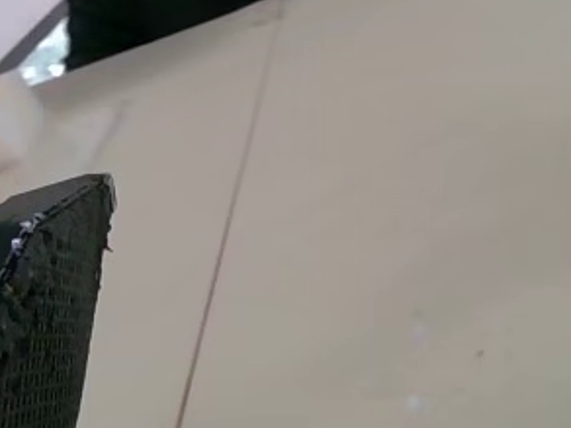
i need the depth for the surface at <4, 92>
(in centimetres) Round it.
63 cm
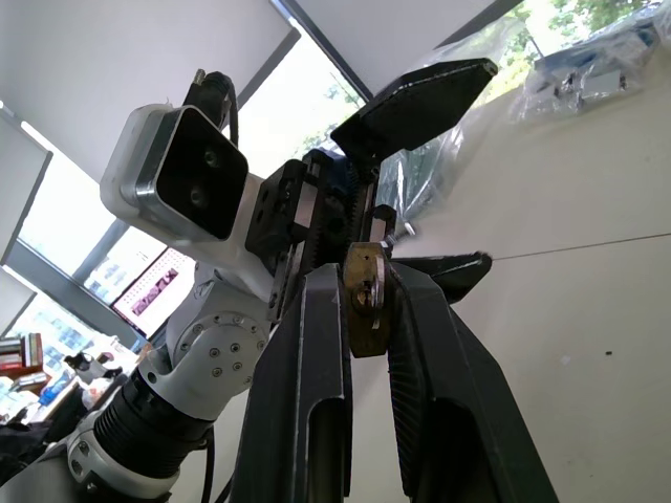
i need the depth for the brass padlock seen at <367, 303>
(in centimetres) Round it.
9 cm
